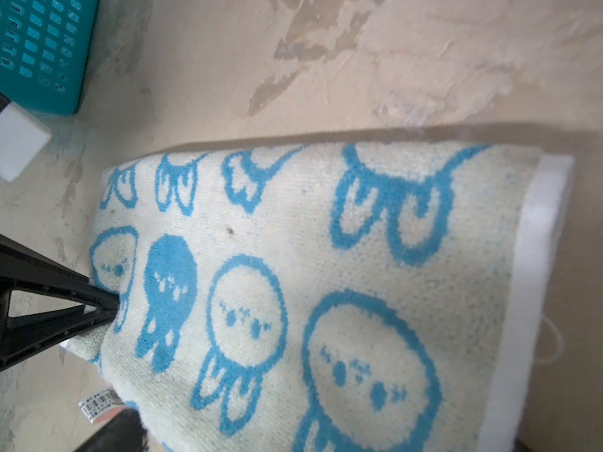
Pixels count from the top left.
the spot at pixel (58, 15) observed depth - 12.2 inches
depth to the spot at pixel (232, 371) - 5.6 inches
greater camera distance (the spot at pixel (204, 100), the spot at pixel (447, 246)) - The spot at pixel (204, 100)
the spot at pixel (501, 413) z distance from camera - 3.2 inches
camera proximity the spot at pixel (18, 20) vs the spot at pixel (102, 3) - The spot at pixel (18, 20)
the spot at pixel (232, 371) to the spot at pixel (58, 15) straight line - 13.6 inches
